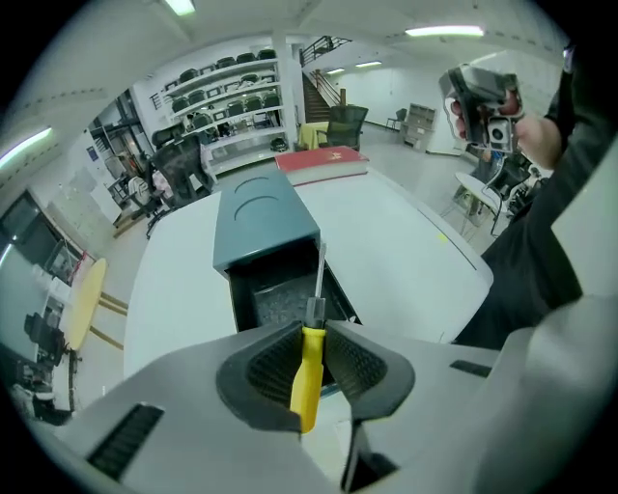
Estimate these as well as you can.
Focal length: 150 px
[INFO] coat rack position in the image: Not in this picture
[INFO] the box seen at column 266, row 224 depth value: 21 cm
